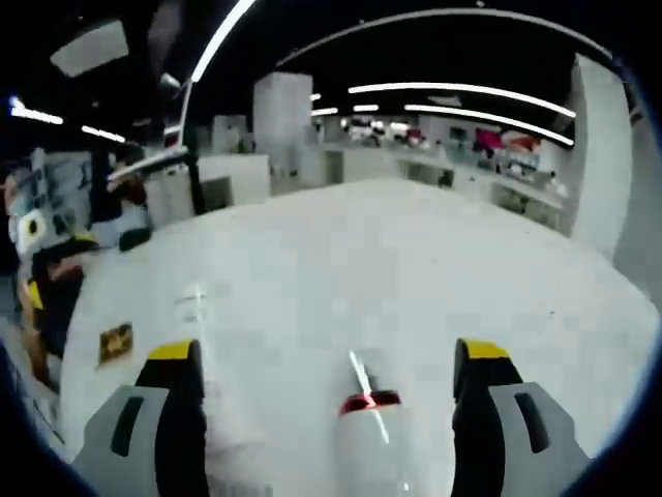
Given 0.7 meters, is the spot at pixel (410, 271) nearer the camera than that? Reply YES or NO. YES
How do the spot at pixel (182, 159) and the spot at pixel (274, 65) compare, which is closer to the camera? The spot at pixel (182, 159)
Can you tell how far the spot at pixel (328, 149) is from the camera? Approximately 3.393 meters
